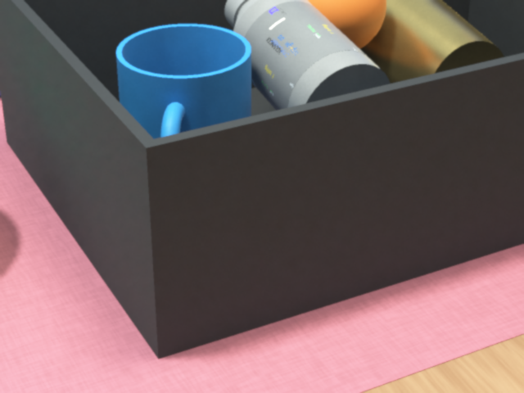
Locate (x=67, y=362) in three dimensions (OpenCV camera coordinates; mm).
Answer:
(-97, 83, 572)

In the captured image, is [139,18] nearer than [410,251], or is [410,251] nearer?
[410,251]

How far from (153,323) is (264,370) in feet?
0.194

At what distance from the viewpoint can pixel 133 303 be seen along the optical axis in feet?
1.940

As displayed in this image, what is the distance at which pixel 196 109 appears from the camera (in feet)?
2.047

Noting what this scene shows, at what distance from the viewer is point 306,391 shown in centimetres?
55.3

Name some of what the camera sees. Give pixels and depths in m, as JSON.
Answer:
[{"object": "bottle", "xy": [300, 52], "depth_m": 0.645}]

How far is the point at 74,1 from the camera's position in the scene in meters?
0.742

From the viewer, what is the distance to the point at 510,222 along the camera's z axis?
0.651m

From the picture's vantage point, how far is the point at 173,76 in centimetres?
61.5

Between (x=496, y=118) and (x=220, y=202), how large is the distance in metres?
0.162

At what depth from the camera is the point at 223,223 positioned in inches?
21.81

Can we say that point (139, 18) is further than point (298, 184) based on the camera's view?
Yes

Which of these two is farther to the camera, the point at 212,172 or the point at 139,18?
the point at 139,18

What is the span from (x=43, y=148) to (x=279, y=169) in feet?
0.624

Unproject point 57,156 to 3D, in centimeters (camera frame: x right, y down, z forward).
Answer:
(-11.7, -2.3, 65.9)

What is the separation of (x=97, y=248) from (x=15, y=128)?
5.86 inches

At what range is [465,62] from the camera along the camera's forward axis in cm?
72.6
